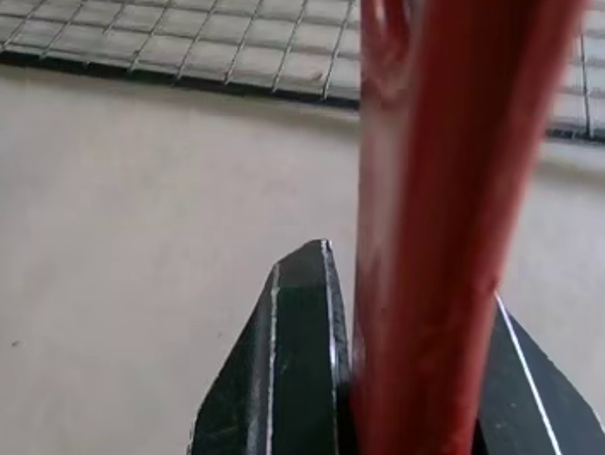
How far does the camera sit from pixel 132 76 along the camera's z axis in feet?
0.58

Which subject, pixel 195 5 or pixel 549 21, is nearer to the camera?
pixel 549 21

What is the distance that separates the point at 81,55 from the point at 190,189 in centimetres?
5.7

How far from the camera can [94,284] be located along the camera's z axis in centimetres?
14.3

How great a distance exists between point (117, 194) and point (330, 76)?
0.207ft

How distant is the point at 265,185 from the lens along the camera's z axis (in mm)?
157

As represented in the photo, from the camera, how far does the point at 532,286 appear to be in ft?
0.46

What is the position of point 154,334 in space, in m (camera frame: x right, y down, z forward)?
(-0.030, 0.021, 0.136)

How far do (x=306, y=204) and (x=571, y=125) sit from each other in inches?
2.70

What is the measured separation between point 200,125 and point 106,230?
0.121 feet

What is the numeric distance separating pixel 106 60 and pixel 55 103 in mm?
19

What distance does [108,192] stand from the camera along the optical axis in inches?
6.17

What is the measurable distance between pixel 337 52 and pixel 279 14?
0.02 meters

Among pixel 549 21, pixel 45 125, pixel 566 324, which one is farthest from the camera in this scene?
pixel 45 125

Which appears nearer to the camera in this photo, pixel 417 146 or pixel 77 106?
pixel 417 146

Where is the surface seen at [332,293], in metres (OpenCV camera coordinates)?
(0.003, 0.008, 0.080)

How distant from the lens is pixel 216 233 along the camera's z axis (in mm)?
150

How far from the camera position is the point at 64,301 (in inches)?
5.52

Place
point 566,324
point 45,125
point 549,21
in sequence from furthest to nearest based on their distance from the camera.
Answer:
point 45,125 → point 566,324 → point 549,21

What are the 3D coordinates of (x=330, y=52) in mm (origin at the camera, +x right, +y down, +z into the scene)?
(8, -48, 182)

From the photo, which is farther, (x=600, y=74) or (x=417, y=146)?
(x=600, y=74)

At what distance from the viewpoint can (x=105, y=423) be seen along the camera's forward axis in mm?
125

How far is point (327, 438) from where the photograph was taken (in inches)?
2.45
